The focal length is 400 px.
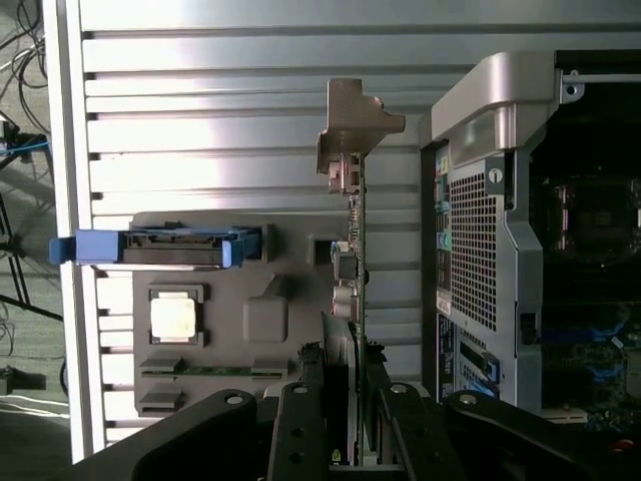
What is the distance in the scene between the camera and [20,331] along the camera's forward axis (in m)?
1.256

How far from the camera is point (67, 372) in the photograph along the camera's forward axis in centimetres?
41.0

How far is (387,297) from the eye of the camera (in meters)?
0.409

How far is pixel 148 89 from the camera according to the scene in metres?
0.396

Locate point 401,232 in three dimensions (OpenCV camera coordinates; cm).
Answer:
(8.4, -1.3, 40.5)

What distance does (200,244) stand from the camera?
0.249 meters

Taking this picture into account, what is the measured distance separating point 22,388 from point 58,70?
128.9 cm

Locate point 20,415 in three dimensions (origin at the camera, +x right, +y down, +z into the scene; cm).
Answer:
(-97.4, 55.3, 127.0)

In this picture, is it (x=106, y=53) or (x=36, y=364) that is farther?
(x=36, y=364)

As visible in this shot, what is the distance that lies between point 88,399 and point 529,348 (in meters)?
0.423

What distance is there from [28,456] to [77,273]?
4.281ft

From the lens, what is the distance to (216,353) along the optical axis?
1.321 ft

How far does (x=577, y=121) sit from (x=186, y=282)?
0.414m

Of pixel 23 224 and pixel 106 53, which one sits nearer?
pixel 106 53

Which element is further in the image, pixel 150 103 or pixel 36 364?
pixel 36 364

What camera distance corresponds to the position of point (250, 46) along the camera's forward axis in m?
0.393

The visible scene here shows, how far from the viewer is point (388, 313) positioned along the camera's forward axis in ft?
1.346

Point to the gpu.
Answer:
(358, 251)
